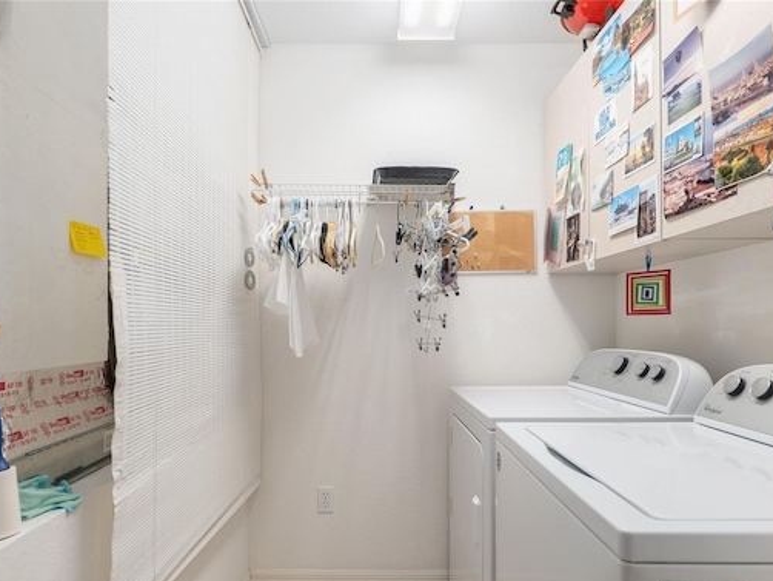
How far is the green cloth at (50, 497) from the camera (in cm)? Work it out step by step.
Edges: (19, 497), (81, 497)
True span ≈ 12.5 cm
Span in the image = 81 - 19 = 62 px
Focal length ≈ 390 px
Distance = focal length × true span / span in the image = 390 × 12.5 / 62 = 78.6 cm
